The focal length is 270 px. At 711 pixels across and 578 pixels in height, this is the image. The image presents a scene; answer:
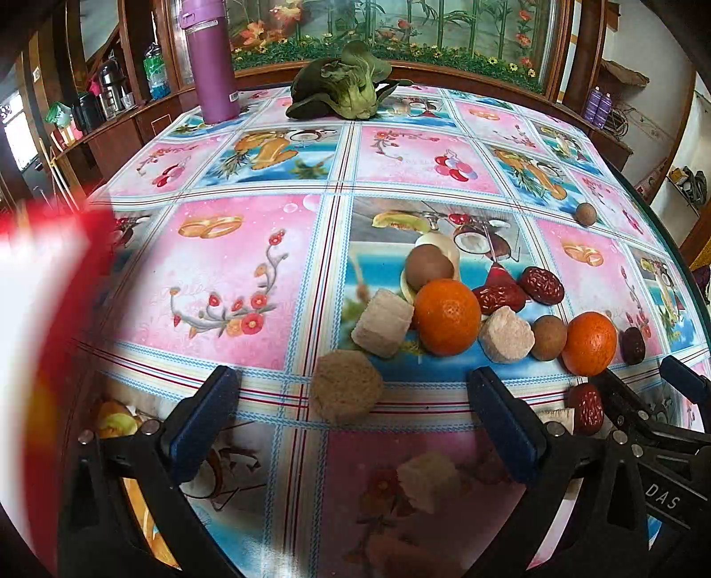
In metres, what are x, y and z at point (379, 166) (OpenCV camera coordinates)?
(0.023, -0.107, 0.213)

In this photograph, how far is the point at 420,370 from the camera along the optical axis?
0.12 meters

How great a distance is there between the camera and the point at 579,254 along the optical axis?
6.34 inches

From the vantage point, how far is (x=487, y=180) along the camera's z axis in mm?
209

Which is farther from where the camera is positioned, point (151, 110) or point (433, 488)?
point (151, 110)

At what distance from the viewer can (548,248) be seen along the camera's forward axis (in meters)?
0.16

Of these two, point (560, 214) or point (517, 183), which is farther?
point (517, 183)

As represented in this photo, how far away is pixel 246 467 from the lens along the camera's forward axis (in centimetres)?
8.9

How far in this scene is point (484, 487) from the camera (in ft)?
0.27

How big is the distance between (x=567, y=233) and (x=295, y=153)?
0.836 ft

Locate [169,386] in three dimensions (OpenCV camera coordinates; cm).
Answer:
(-9.0, 4.6, 10.6)

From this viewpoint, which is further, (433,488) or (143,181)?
(143,181)

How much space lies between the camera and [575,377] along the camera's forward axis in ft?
0.35

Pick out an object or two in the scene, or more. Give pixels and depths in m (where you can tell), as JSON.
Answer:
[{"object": "round brown longan", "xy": [428, 266], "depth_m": 0.128}, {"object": "pinkish-white chunk", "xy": [507, 339], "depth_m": 0.110}, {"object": "smaller orange", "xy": [590, 343]}, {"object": "larger orange", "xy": [447, 316], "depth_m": 0.101}]

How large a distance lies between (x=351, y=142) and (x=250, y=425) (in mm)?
254

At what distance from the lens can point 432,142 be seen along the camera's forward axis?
0.25 metres

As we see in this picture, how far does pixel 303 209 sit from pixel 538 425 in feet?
0.58

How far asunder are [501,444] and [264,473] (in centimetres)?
9.0
